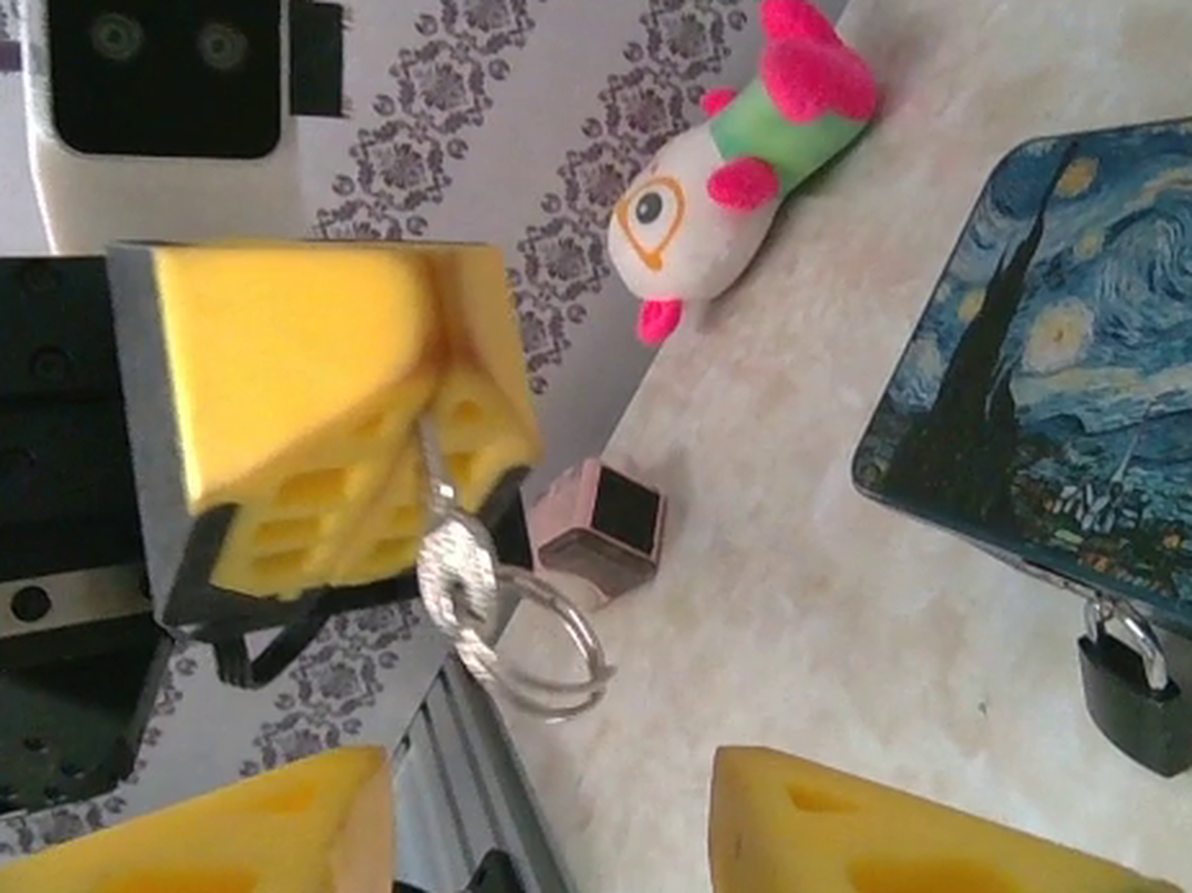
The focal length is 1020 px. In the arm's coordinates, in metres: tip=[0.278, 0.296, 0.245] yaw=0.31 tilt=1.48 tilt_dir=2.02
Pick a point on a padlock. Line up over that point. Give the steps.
Padlock: at (1139, 693)
Spot straight below the gripper: right of the picture
Gap right in the picture ≈ -0.024 m
Gap up in the picture ≈ 0.117 m
Picture right, in the arm's axes = (cos(yaw), sin(yaw)) = (cos(0.31), sin(0.31)) = (0.952, 0.305)
Picture up, in the arm's axes = (-sin(yaw), cos(yaw)) = (-0.305, 0.952)
Move = gap right · picture right + gap up · picture up = -0.024 · (0.952, 0.305) + 0.117 · (-0.305, 0.952) = (-0.059, 0.104) m
Target = tip + move = (0.278, 0.296) + (-0.059, 0.104) = (0.219, 0.400) m
Distance to move = √((-0.059)² + 0.104²) = 0.120 m
Lined up already (within 0.02 m)? 0.120 ≥ 0.02, so no
